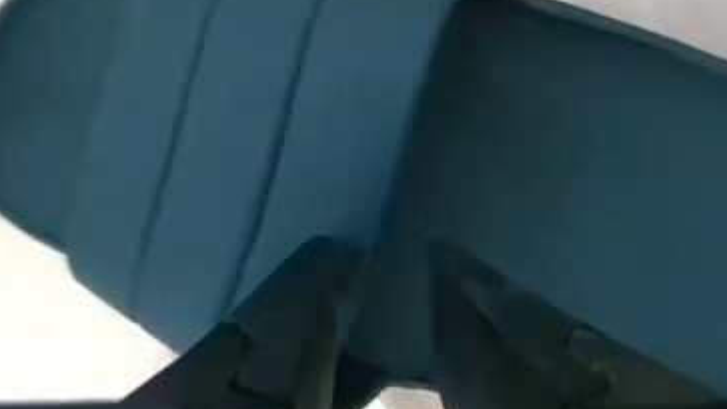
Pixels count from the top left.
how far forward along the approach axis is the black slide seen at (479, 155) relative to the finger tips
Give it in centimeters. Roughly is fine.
That'd be 4 centimeters.

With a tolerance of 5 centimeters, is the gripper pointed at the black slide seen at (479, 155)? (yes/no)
Yes.

